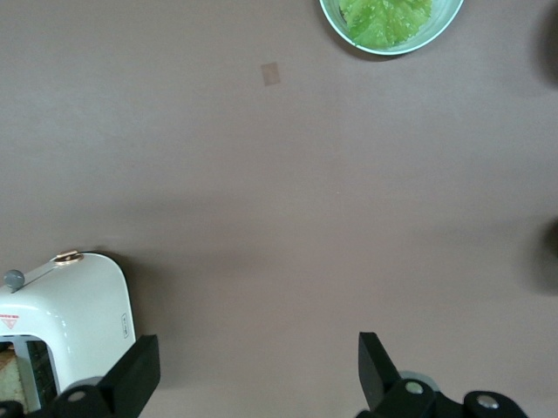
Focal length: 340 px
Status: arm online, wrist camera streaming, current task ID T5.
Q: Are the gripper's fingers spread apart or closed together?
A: Spread apart
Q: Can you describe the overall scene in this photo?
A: A plain greyish-beige surface fills most of the view, with a pale green bowl of leafy greens partly cut off at the top. A white toaster with bread showing inside sits at the lower left. Two black gripper fingers reach in from the bottom edge.
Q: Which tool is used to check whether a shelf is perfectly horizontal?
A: A spirit level
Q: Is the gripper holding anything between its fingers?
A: No, there is nothing between the gripper's fingers.
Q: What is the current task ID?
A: T5
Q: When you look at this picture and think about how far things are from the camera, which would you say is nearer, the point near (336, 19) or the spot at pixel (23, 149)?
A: point near (336, 19)
